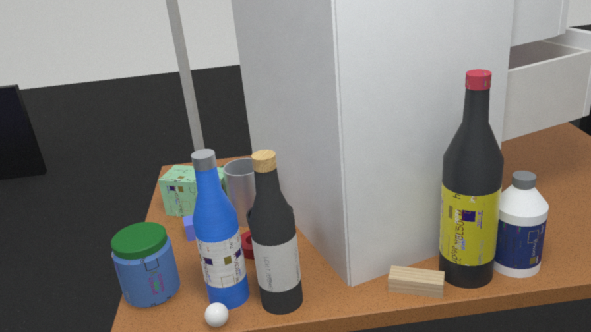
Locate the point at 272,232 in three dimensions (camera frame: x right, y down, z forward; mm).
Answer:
(-29, 85, 660)

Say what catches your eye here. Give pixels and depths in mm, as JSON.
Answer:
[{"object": "bottle", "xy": [274, 240], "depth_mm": 665}, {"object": "block", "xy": [416, 281], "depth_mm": 719}]

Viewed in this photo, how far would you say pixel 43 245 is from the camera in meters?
2.54

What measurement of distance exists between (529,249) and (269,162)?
1.263 ft

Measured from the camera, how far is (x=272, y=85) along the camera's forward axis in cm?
84.2

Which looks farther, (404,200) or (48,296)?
(48,296)

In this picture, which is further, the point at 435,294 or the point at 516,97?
the point at 516,97

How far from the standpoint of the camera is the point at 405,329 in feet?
6.01

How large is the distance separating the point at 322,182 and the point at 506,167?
480 millimetres

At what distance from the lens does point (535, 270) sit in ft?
2.44

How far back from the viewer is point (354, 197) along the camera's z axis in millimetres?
698

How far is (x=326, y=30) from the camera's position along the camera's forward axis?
614 millimetres

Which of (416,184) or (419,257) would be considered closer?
(416,184)

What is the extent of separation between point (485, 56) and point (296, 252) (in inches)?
14.33

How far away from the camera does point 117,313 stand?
754 millimetres

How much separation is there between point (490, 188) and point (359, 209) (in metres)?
0.17

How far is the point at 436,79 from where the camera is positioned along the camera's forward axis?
0.68m

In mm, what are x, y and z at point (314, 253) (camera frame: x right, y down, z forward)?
(30, 142, 840)
